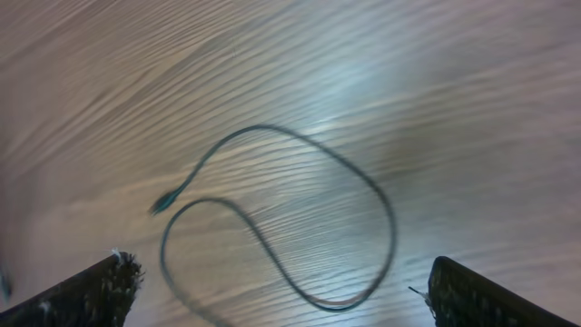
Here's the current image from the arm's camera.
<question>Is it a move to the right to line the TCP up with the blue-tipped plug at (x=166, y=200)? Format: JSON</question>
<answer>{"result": false}</answer>
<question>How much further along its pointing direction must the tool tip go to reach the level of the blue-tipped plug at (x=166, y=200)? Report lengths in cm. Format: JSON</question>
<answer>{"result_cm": 24.3}</answer>
